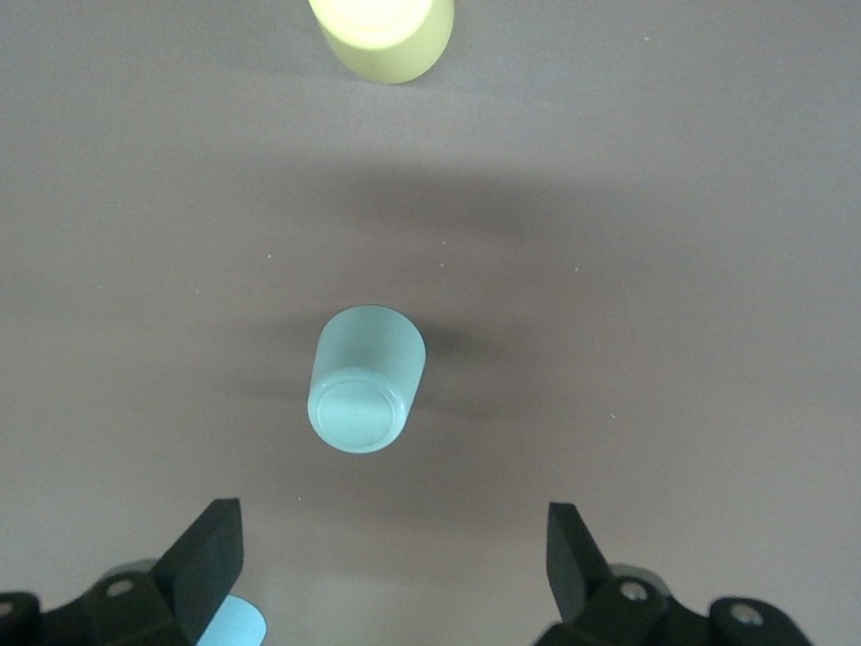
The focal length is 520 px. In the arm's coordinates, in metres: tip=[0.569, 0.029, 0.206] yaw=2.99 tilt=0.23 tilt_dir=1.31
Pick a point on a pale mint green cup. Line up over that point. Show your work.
Pale mint green cup: at (369, 362)
Spot straight below the gripper: (422, 309)
Offset right in the image ~ -0.028 m
Offset up in the image ~ -0.009 m
Image right, in the arm's axes = (cos(yaw), sin(yaw)) = (cos(2.99), sin(2.99)) = (-0.989, 0.151)
Image up, in the arm's axes = (-sin(yaw), cos(yaw)) = (-0.151, -0.989)
Move = offset right * image right + offset up * image up = -0.028 * (-0.989, 0.151) + (-0.009) * (-0.151, -0.989) = (0.029, 0.005) m
Target = tip + move = (0.569, 0.029) + (0.029, 0.005) = (0.598, 0.034) m
Distance to move = sqrt(0.029**2 + 0.005**2) = 0.029 m
Lined up before the move (within 0.02 m)? 0.029 >= 0.02, so no
